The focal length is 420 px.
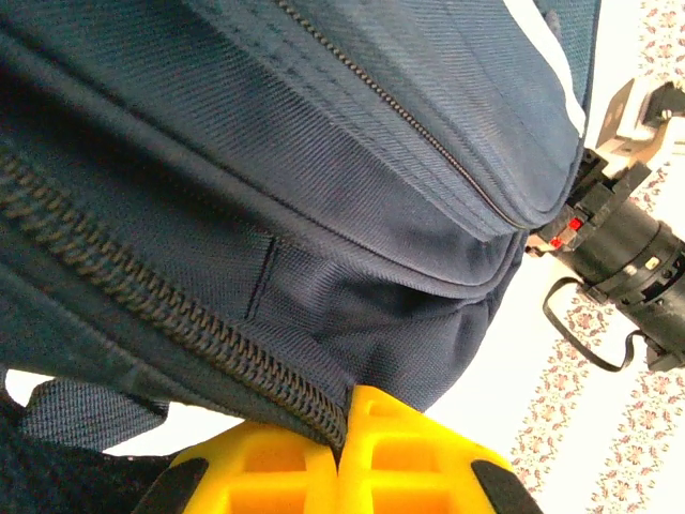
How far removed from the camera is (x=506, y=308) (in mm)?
637

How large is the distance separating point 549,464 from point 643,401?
0.19m

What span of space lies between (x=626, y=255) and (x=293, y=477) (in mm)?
272

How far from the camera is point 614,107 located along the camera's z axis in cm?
28.5

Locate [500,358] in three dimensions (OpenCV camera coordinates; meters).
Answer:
(0.270, 0.160, 0.687)

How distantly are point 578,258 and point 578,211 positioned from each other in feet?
0.12

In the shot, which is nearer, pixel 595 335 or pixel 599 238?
pixel 599 238

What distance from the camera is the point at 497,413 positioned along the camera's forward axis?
0.78 m

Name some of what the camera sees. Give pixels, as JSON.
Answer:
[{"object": "dark zipper", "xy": [161, 289]}, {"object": "backpack", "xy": [321, 161]}]

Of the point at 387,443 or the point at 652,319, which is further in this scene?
the point at 652,319

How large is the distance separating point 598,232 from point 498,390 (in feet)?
1.81

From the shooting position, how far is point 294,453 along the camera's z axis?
65 millimetres

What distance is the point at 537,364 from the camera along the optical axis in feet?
2.56

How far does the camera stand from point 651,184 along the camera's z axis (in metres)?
0.78

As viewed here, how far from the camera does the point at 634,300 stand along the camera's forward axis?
26.7 centimetres

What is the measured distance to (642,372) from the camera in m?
0.69

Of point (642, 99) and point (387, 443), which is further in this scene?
point (642, 99)

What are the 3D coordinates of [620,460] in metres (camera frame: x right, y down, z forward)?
(0.460, 0.324, 0.672)
